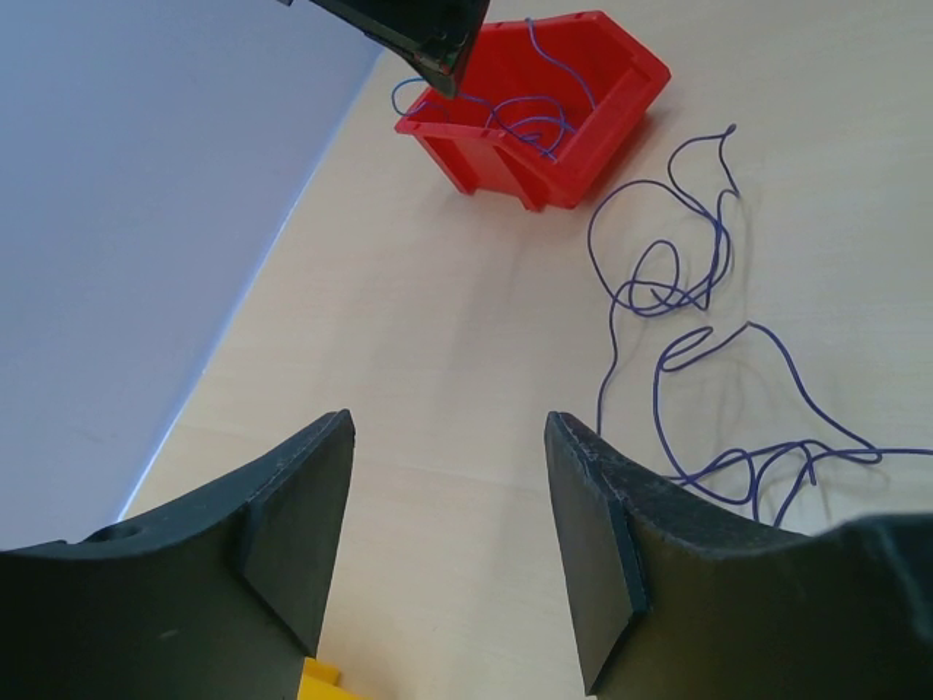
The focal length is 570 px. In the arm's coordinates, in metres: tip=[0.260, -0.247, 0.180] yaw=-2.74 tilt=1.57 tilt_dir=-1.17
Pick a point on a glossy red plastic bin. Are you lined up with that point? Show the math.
Glossy red plastic bin: at (481, 156)
Spot straight below the gripper: (666, 585)
Gap right in the picture ≈ -0.049 m
Gap up in the picture ≈ 0.302 m
Picture right, in the arm's axes = (cos(yaw), sin(yaw)) = (cos(-2.74), sin(-2.74)) = (-0.920, -0.391)
Picture up, in the arm's axes = (-sin(yaw), cos(yaw)) = (0.391, -0.920)
Move = gap right * picture right + gap up * picture up = -0.049 * (-0.920, -0.391) + 0.302 * (0.391, -0.920) = (0.163, -0.259) m
Goal = tip + move = (0.260, -0.247) + (0.163, -0.259) = (0.423, -0.506) m
Length of the move = sqrt(0.163^2 + (-0.259)^2) = 0.306 m
Lined up (within 0.02 m)? 0.306 >= 0.02, so no
